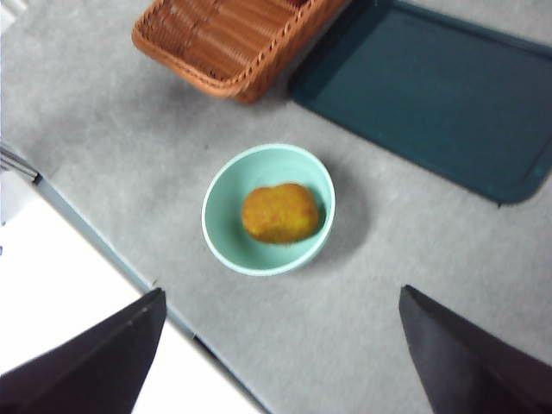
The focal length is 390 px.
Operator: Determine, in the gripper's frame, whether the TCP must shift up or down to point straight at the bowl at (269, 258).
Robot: down
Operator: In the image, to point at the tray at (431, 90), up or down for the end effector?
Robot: up
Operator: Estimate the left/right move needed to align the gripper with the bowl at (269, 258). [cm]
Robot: 1.3 cm left
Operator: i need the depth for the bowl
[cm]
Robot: 36.3 cm
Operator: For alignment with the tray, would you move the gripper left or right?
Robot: right
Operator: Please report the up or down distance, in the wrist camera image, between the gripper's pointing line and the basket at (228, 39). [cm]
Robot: 9.0 cm up
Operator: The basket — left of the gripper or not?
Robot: yes
